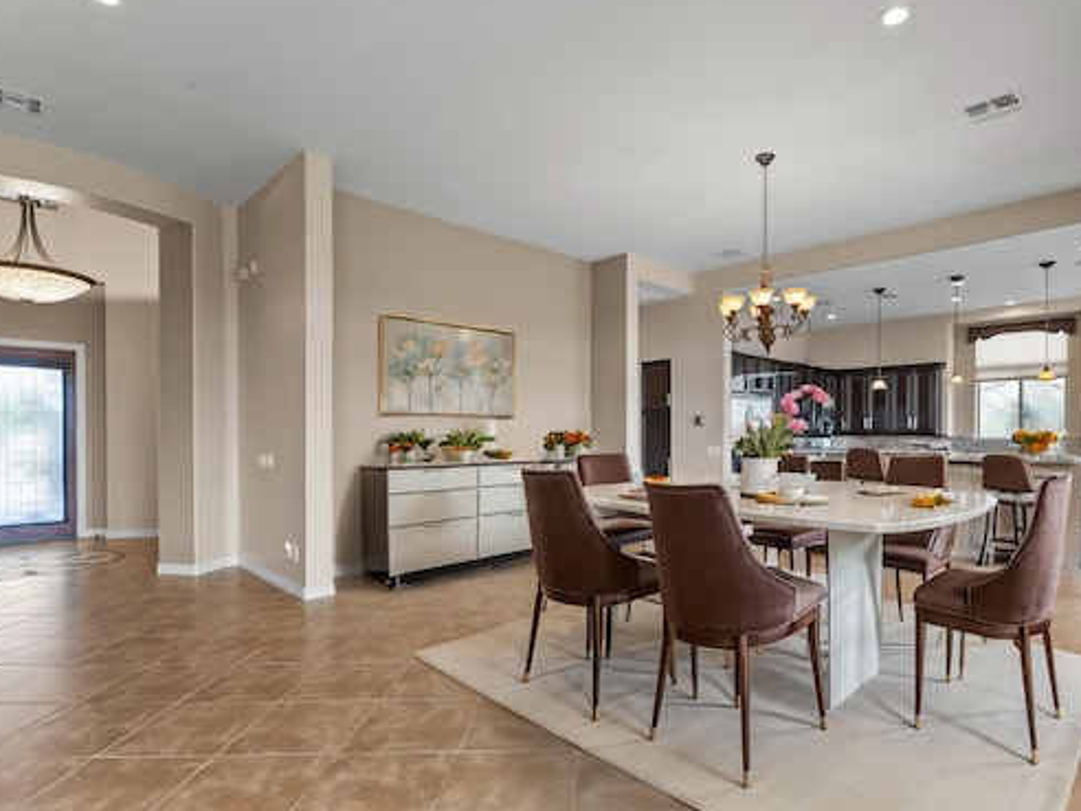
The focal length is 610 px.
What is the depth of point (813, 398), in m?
2.94
